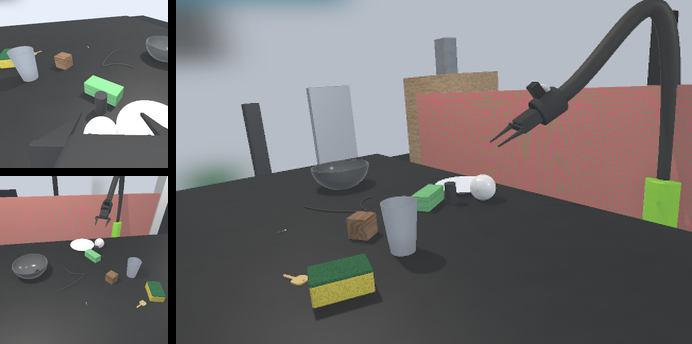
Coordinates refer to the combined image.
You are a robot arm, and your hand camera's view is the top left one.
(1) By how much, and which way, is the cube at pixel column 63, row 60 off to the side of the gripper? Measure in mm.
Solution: 150 to the left
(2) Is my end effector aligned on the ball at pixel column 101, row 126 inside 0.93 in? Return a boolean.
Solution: false
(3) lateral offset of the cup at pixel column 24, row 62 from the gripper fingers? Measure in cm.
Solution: 23.8 to the left
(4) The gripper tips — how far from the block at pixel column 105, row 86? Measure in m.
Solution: 0.200
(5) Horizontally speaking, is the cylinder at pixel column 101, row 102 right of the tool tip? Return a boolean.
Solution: false
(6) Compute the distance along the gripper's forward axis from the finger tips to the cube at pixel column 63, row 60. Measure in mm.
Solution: 316
